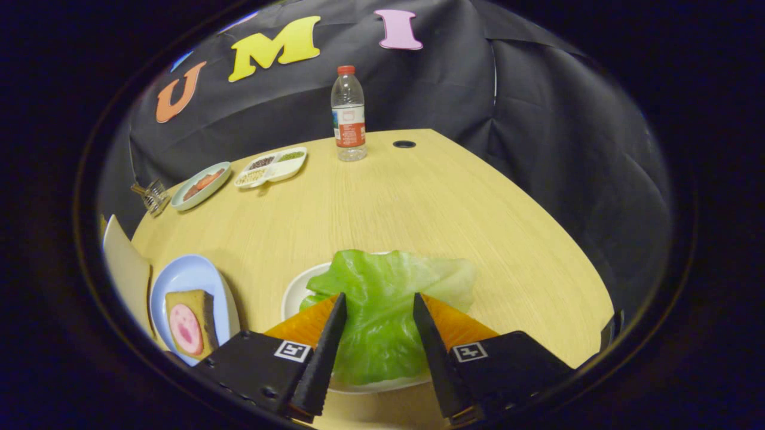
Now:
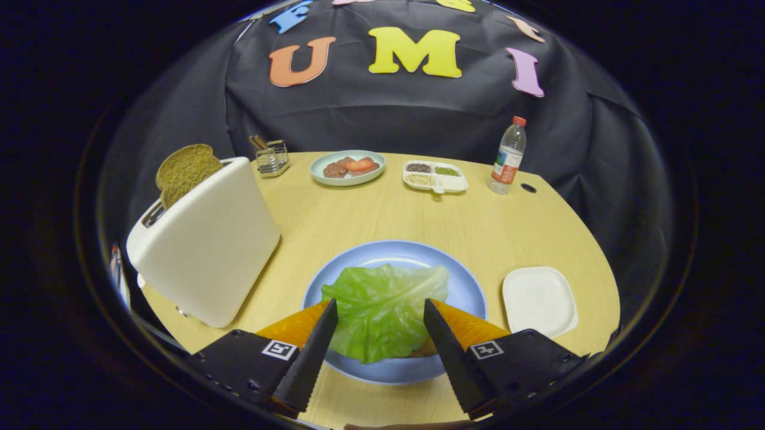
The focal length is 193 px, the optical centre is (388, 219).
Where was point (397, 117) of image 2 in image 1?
[257, 116]
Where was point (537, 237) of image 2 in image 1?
[393, 206]
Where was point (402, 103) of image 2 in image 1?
[260, 101]
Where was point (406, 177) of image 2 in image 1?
[240, 178]
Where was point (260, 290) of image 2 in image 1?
out of view
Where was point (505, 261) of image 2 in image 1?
[313, 258]
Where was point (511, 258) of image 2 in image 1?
[326, 251]
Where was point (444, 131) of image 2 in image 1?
[307, 114]
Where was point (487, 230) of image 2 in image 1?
[303, 216]
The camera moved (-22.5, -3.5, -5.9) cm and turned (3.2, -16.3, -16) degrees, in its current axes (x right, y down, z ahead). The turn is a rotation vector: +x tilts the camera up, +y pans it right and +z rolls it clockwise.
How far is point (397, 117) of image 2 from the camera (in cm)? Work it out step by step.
Same point in image 1: (257, 116)
Lens distortion: too large to triangulate
Estimated depth ≈ 64.7 cm
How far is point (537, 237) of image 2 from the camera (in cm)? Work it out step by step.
Same point in image 1: (393, 206)
Lens distortion: too large to triangulate
Estimated depth ≈ 30.5 cm
